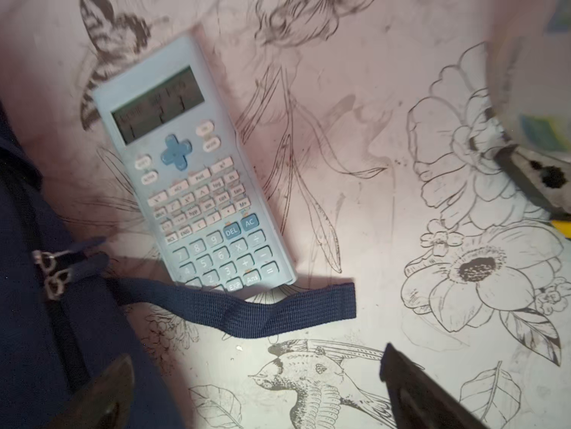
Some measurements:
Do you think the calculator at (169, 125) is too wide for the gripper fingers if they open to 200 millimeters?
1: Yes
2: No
2
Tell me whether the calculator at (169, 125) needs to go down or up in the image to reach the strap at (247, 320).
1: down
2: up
1
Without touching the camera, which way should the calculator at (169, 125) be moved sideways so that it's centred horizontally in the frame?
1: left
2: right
2
